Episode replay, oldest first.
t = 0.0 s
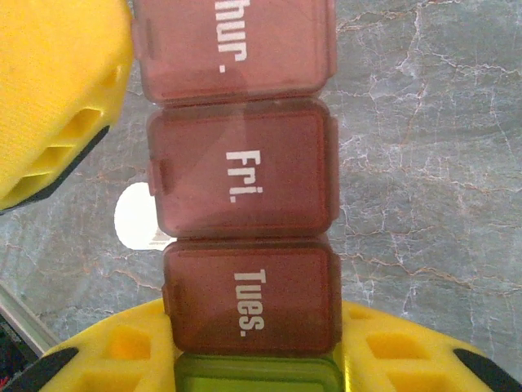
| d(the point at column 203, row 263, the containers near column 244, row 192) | 2 centimetres |
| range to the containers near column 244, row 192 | 7 centimetres |
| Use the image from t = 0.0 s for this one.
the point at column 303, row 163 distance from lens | 6 centimetres |
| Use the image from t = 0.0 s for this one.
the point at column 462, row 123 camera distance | 19 centimetres |
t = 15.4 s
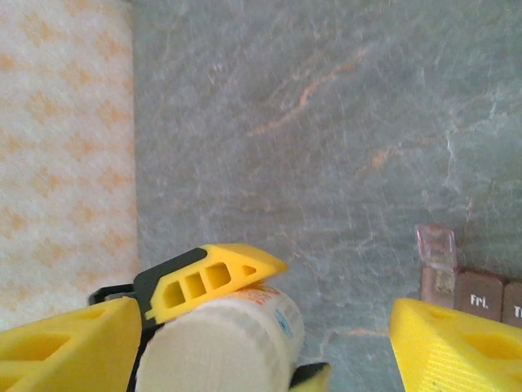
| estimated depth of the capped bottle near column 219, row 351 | 9 centimetres |
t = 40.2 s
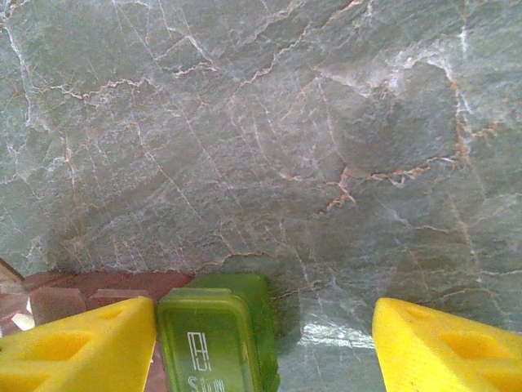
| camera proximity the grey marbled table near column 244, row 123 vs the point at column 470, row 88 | the point at column 470, row 88 |
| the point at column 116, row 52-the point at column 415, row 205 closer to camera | the point at column 415, row 205 |
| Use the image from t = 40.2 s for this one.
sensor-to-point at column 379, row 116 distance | 8 centimetres |
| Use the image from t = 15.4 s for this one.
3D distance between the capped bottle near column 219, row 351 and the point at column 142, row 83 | 65 centimetres |
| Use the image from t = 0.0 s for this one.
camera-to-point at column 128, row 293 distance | 31 centimetres |
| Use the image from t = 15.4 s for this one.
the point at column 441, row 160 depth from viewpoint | 26 centimetres |
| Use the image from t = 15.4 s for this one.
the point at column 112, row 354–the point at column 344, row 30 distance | 34 centimetres |
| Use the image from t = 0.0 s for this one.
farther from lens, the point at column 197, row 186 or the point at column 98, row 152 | the point at column 98, row 152 |
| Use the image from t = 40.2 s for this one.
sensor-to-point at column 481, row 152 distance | 8 centimetres |
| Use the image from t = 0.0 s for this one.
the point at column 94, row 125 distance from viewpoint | 8 centimetres |
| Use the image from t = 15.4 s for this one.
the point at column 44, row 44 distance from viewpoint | 60 centimetres |
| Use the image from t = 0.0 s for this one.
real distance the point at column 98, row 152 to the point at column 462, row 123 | 35 centimetres |
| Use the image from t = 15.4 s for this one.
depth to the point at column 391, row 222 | 30 centimetres |
